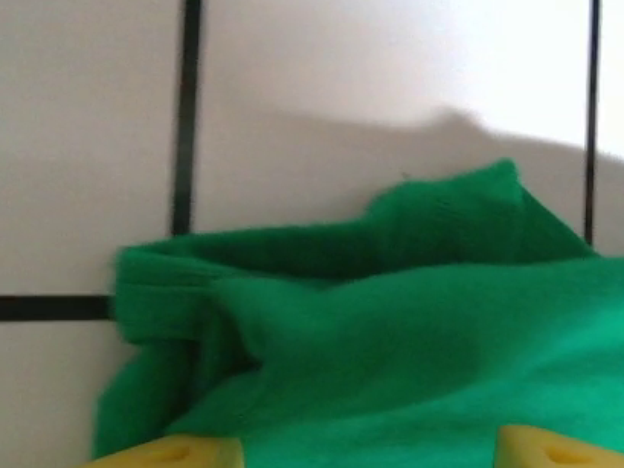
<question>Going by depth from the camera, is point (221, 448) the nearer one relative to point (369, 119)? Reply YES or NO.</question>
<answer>YES.</answer>
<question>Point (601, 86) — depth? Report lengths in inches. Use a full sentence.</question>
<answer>The depth of point (601, 86) is 5.8 inches.</answer>
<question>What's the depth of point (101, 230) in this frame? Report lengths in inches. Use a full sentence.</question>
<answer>The camera's distance to point (101, 230) comes out to 3.8 inches.</answer>
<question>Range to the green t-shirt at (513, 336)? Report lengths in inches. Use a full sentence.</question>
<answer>Seen from the camera, the green t-shirt at (513, 336) lies at a depth of 3.9 inches.</answer>
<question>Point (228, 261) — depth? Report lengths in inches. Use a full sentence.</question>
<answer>Point (228, 261) sits 4.0 inches from the camera.</answer>
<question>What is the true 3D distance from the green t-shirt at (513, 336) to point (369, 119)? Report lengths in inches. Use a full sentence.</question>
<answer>The distance separating the green t-shirt at (513, 336) and point (369, 119) is roughly 1.9 inches.</answer>
